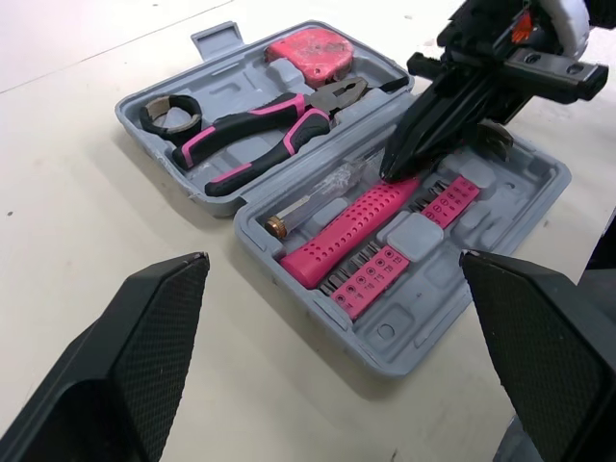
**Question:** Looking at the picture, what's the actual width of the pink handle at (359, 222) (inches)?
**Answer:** 0.7 in.

